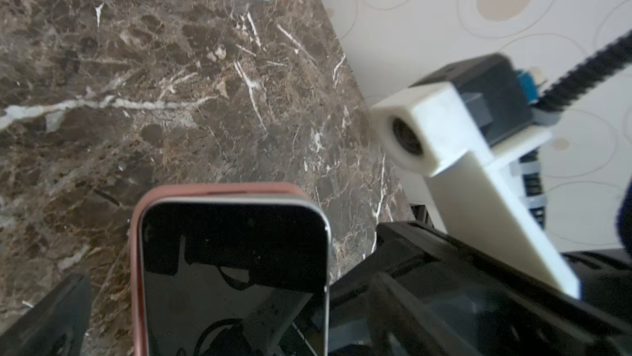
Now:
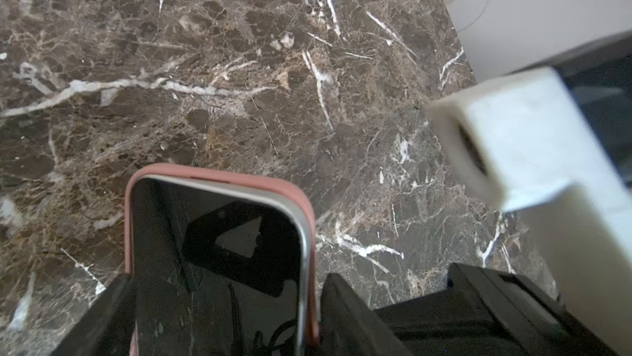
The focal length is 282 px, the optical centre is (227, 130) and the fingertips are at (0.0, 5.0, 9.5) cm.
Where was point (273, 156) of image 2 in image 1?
[223, 160]
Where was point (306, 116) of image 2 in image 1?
[244, 120]
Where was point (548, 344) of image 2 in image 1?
[452, 256]
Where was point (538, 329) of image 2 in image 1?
[445, 249]
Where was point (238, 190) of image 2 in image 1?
[261, 198]
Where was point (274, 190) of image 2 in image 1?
[286, 192]
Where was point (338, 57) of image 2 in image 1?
[262, 66]
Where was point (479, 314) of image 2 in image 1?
[414, 251]
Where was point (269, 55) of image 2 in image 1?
[207, 67]
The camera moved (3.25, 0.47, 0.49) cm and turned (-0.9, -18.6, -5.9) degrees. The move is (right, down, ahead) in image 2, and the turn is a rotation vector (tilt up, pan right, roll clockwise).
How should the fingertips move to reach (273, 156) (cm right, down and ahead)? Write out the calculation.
Match in image 1: (223, 160)
Lens distortion: small
Without the rotation = (223, 160) rotated by (0.9, 18.6, 5.9) degrees = (314, 161)
Parallax in x = 314 - 273 = 41 px
Pixels from centre = 314 - 227 = 87 px
Depth = (focal length * move right - pixels from centre * move ahead) / parallax = (282 * 3.25 - 87 * 0.49) / 41 = (916.5 - 42.63) / 41 = 873.87 / 41 = 21.3 cm
Right of the camera: about 3.4 cm
Down from the camera: about 1.8 cm
From the fingertips = (right, down, depth) - fingertips = (3.4, 1.8, 21.3) - (0.0, 5.0, 9.5) = (3.4, -3.2, 11.8) cm
Is that point where the fingertips would close? no
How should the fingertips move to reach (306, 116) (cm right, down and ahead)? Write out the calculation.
Match in image 1: (244, 120)
Lens distortion: small
Without the rotation = (244, 120) rotated by (0.9, 18.6, 5.9) degrees = (342, 122)
Parallax in x = 342 - 306 = 36 px
Pixels from centre = 342 - 227 = 115 px
Depth = (focal length * move right - pixels from centre * move ahead) / parallax = (282 * 3.25 - 115 * 0.49) / 36 = (916.5 - 56.35) / 36 = 860.15 / 36 = 23.9 cm
Right of the camera = (x - centre x) * depth / focal length = (306 - 227) * 23.9 / 282 = 6.7 cm
Down from the camera = (y - centre y) * depth / focal length = (116 - 130) * 23.9 / 282 = -1.2 cm
From the fingertips = (right, down, depth) - fingertips = (6.7, -1.2, 23.9) - (0.0, 5.0, 9.5) = (6.7, -6.2, 14.4) cm
Is that point where the fingertips would close? no
